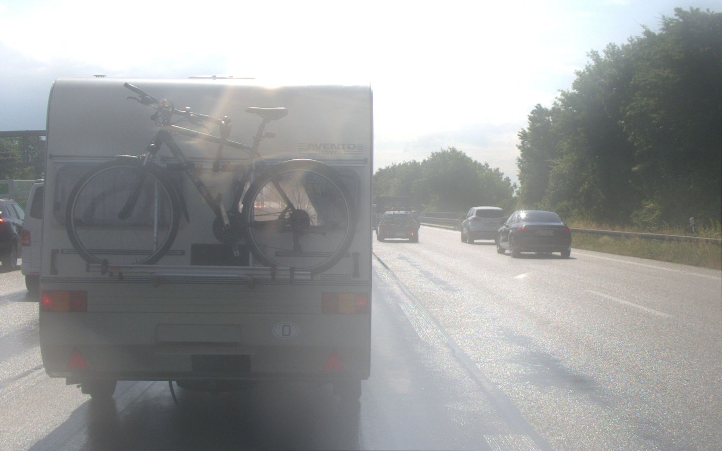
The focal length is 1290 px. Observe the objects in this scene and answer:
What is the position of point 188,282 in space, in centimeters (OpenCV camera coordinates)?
(-101, 36, 767)

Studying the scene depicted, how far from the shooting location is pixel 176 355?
8.17 metres

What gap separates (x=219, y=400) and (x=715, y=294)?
1652cm

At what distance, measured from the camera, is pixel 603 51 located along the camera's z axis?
66.0 meters

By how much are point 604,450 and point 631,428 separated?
2.85 ft

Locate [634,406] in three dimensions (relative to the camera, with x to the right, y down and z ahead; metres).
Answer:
(2.11, 1.41, 9.82)

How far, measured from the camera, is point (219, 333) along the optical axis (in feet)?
26.5

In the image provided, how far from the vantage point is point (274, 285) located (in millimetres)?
7797

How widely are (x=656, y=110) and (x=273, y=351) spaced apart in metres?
45.7

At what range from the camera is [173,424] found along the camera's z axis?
27.7 ft

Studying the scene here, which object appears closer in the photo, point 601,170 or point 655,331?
point 655,331

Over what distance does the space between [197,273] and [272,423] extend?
3.51 ft

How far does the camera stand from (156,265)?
800cm

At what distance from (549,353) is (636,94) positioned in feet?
139

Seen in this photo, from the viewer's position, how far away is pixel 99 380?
322 inches

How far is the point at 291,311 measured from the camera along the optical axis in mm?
8067

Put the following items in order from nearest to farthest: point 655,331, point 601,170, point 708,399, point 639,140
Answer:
point 708,399 < point 655,331 < point 639,140 < point 601,170

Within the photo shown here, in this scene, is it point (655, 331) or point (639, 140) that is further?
point (639, 140)

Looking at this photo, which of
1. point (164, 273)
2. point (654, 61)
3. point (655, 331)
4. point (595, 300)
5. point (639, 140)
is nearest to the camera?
point (164, 273)

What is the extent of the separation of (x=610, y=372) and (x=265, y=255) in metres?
5.09

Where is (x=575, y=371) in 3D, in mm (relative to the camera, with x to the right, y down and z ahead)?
(2090, 1446, 12425)

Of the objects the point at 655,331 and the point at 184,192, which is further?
the point at 655,331

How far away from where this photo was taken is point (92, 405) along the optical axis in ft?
26.6
